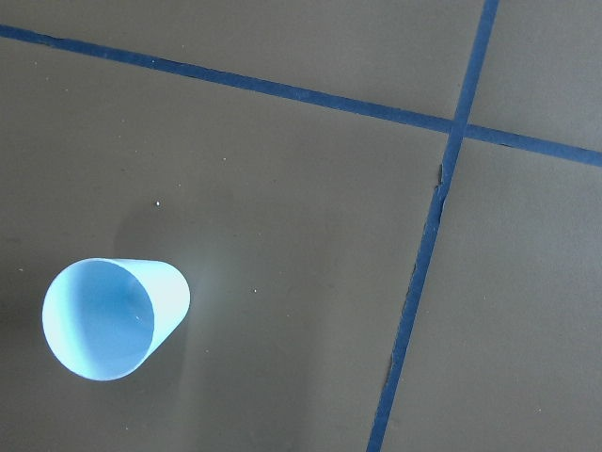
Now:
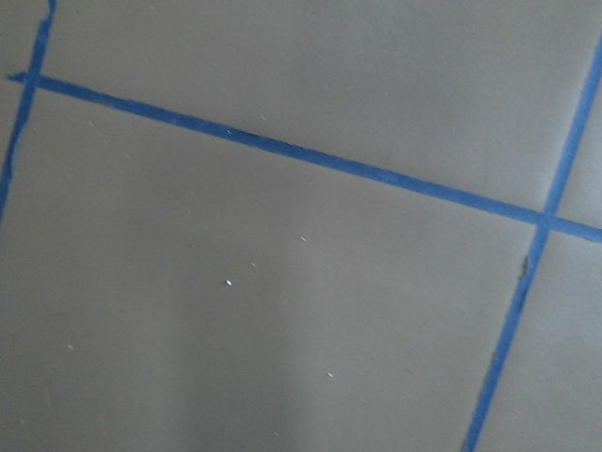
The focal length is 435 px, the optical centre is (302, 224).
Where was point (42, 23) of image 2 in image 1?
out of view
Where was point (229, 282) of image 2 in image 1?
[158, 203]
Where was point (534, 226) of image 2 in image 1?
[447, 134]
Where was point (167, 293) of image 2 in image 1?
[103, 215]
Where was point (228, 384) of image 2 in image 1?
hidden
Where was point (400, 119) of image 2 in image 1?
[310, 38]
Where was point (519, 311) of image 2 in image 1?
[437, 220]
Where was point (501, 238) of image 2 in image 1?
[415, 148]
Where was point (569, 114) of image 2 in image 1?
[476, 21]
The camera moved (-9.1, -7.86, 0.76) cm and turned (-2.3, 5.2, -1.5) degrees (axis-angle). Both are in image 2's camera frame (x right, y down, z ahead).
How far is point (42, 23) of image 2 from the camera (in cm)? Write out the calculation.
Same point in image 1: out of view, so can't triangulate
Depth ≈ 32.2 cm
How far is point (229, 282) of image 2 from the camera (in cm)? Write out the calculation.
Same point in image 1: (158, 203)
Lens distortion: small
Without the rotation = (158, 203) rotated by (2.3, -5.2, 1.5) degrees = (113, 180)
Parallax in x = 113 − 229 = -116 px
Pixels from centre = 113 − 302 = -189 px
Depth = (focal length × move right − pixels from centre × move ahead) / parallax = (435 × (-9.1) − (-189) × 0.76) / (-116) = (-3958.5 − (-143.64)) / (-116) = -3814.86 / (-116) = 32.9 cm
